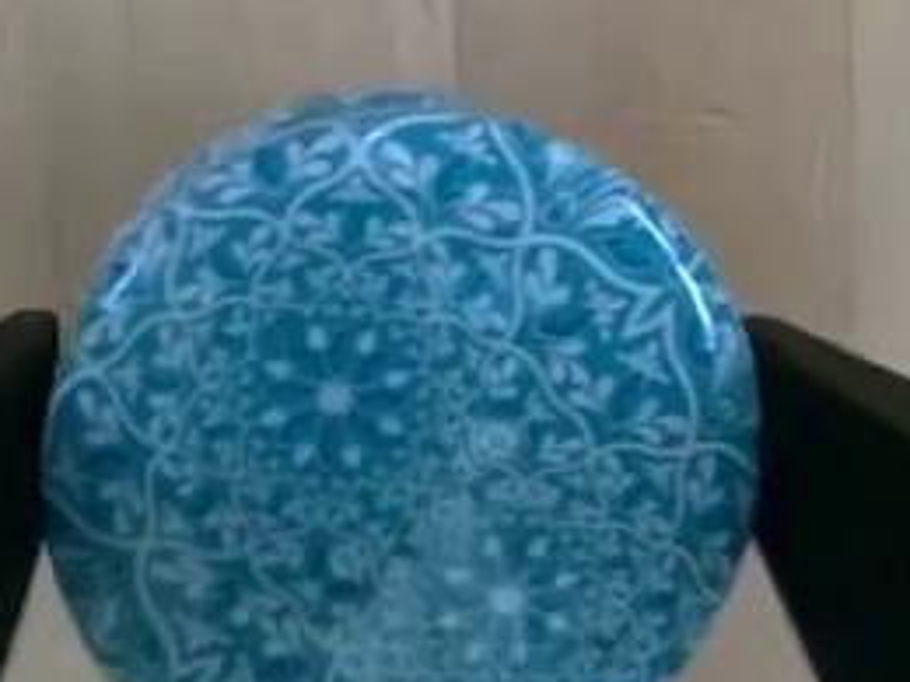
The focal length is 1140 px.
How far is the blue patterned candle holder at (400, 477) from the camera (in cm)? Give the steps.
Physical size ≈ 5.7 cm
Opposite edges: (78, 342), (733, 580)
Size in the image = √((733 − 78)² + (580 − 342)²) = 697 px
Depth = focal length × physical size / size in the image = 1140 × 5.7 / 697 = 9.3 cm
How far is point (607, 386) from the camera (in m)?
0.090
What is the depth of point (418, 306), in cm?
8.9
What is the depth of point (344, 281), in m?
0.089
